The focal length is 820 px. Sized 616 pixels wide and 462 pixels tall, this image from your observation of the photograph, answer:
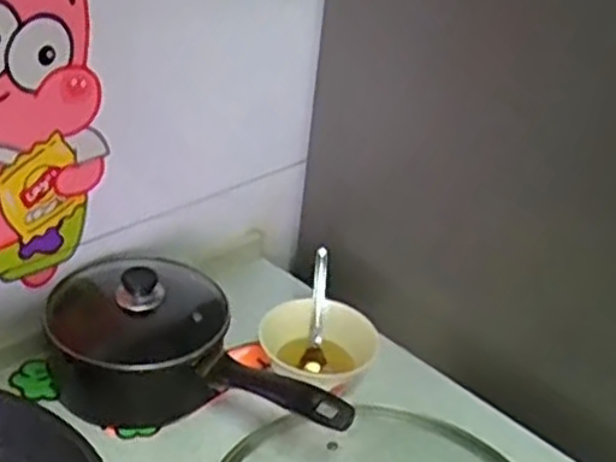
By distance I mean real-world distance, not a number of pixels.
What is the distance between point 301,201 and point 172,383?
1.227ft

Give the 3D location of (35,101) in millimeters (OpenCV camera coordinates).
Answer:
(-257, -122, 773)

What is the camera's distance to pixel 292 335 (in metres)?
0.924

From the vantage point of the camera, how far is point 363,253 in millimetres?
1097

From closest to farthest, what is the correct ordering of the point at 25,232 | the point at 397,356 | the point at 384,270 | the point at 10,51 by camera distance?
the point at 10,51 < the point at 25,232 < the point at 397,356 < the point at 384,270

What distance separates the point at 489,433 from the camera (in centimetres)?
85.6

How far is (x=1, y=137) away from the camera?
0.763 m

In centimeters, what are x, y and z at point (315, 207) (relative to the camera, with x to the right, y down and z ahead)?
(1.0, -3.1, 108.8)

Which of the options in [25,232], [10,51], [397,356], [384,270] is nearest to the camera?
[10,51]

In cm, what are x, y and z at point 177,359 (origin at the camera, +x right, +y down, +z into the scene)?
(-12.6, 12.4, 79.3)

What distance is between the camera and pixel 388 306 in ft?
3.741

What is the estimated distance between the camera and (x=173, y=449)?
812mm

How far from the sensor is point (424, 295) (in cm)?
109.5

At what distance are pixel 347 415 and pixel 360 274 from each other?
0.415 metres

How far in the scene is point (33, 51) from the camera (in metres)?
0.745

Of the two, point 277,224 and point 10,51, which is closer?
point 10,51

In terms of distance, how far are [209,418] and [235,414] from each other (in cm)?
2.7

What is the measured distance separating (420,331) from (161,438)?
1.471ft

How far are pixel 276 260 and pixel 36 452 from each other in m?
0.555

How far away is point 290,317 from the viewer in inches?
36.24

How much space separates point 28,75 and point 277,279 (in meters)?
0.431

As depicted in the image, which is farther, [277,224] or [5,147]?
[277,224]

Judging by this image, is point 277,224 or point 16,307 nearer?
point 16,307
